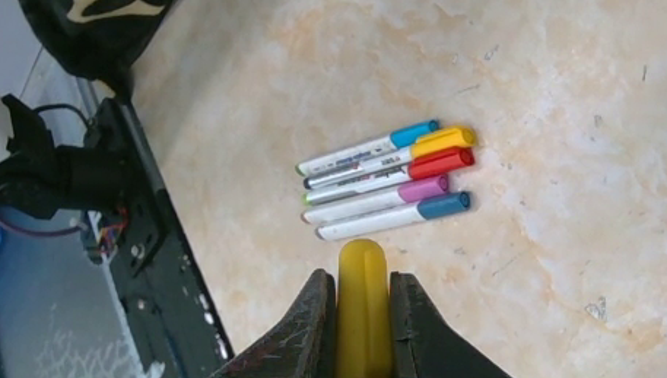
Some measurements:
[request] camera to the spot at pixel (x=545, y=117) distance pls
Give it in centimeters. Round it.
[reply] 33 centimetres
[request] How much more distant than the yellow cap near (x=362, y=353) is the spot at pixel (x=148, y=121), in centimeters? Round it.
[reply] 53 centimetres
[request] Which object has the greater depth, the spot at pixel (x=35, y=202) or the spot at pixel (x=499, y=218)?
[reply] The spot at pixel (x=35, y=202)
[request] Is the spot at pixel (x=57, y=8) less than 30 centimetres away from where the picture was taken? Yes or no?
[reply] No
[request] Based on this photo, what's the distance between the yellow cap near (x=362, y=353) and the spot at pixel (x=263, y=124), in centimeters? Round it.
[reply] 40 centimetres
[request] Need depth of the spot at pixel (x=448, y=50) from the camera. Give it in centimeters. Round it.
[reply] 38 centimetres
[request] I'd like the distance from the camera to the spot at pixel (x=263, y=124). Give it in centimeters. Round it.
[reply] 51 centimetres
